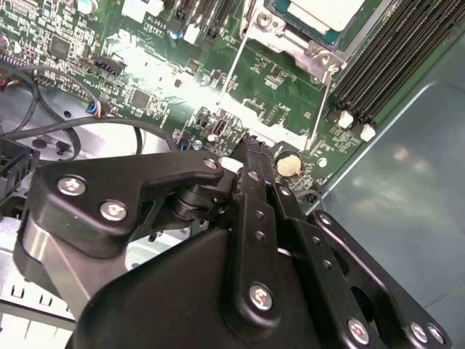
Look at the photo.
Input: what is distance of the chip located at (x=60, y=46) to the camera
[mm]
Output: ~186 mm.
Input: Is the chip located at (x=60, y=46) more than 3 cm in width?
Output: No.
